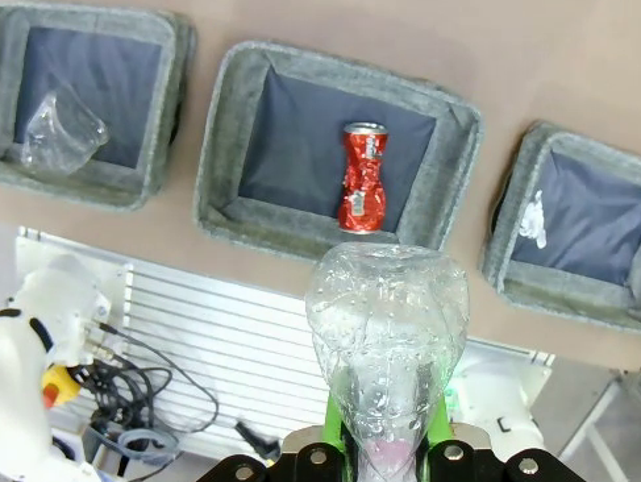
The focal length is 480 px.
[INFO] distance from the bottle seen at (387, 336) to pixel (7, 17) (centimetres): 64.4
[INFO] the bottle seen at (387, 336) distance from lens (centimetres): 10.6
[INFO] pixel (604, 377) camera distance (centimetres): 181.1
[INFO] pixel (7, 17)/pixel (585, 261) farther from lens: pixel (585, 261)
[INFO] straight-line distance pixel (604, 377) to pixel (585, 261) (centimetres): 159.9
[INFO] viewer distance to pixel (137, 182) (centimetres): 57.8
